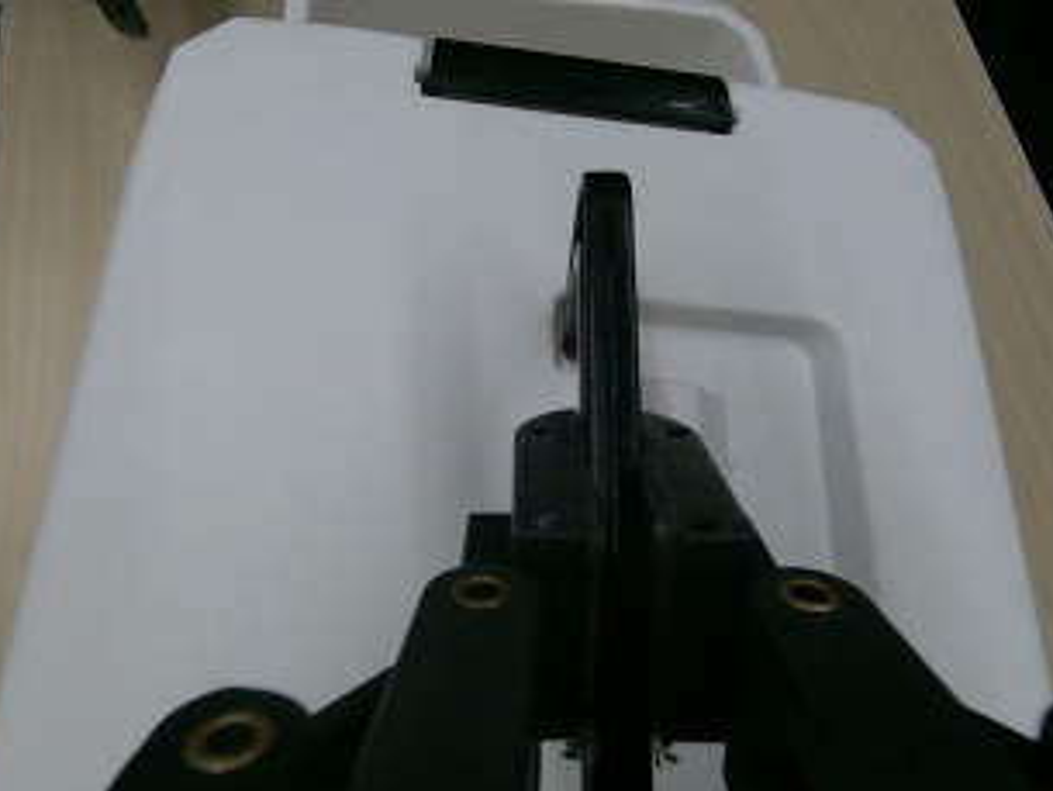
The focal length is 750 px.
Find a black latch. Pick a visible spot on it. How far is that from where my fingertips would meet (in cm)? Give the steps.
Where the fingertips would meet: pixel (583, 458), depth ≈ 11.2 cm
Black latch: pixel (578, 84), depth ≈ 16.2 cm
Forward = object depth − fingertip depth = 16.2 − 11.2 = 5.0 cm
Right of the fingertips ≈ 0.3 cm
Down from the fingertips ≈ -7.8 cm
Straight-line distance = √(forward² + right² + down²) = √(5.0² + 0.3² + (-7.8)²) = 9.3 cm
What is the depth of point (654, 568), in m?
0.078
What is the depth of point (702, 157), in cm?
16.3
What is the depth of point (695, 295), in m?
0.147
